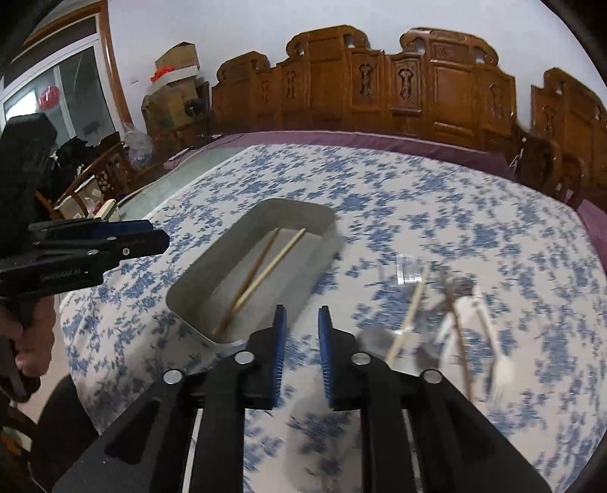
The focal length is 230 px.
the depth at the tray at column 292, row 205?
The camera is 12.6 in from the tray at column 292, row 205.
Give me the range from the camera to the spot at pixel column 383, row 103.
The camera is 38.2 in from the spot at pixel column 383, row 103.
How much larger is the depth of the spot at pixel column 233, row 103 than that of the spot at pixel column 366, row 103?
Depth difference is 17.5 in.
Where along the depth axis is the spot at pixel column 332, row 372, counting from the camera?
Somewhere near 2.9 in.
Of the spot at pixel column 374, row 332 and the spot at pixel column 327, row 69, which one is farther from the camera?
The spot at pixel column 327, row 69, it's more distant.
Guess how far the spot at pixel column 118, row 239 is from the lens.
It's about 4.7 in away.
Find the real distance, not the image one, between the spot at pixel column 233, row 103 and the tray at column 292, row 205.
Roughly 65.8 in in a straight line.
